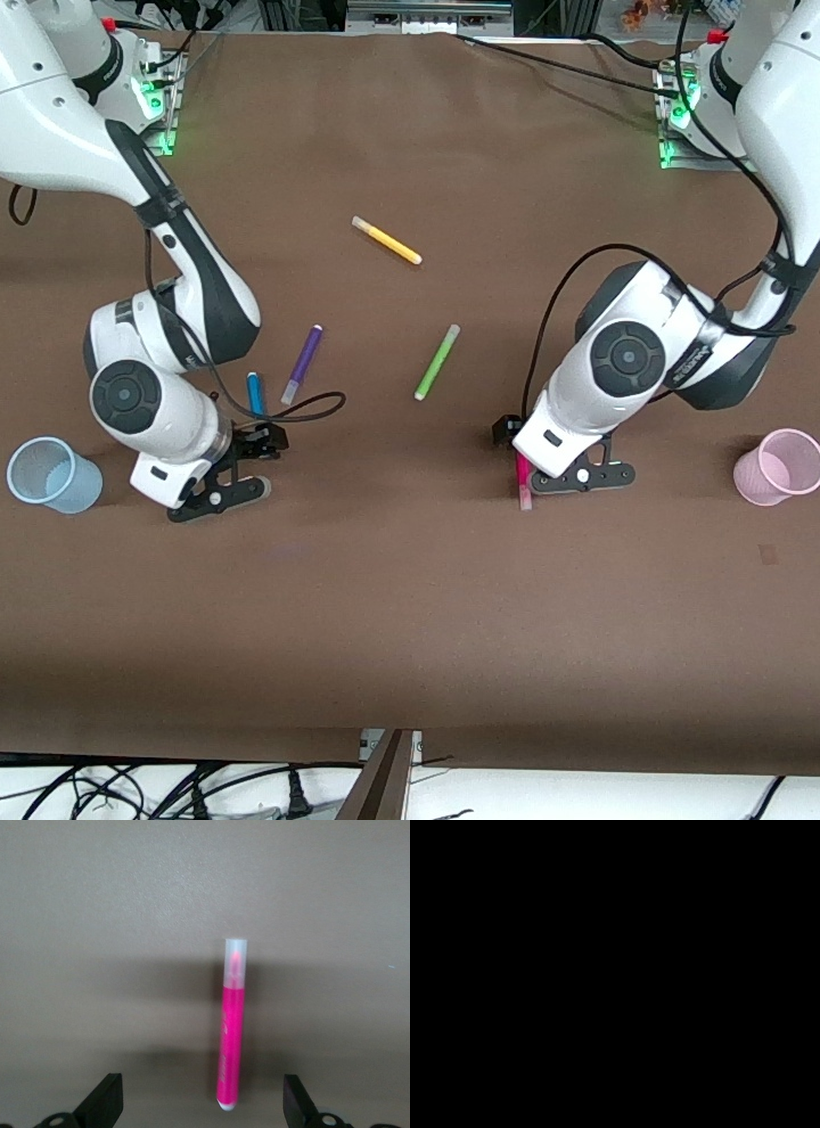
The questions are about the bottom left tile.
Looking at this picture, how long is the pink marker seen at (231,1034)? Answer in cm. Around 13.2 cm
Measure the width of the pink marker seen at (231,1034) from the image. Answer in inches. Around 0.6 in
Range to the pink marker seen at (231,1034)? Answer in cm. Around 20.3 cm
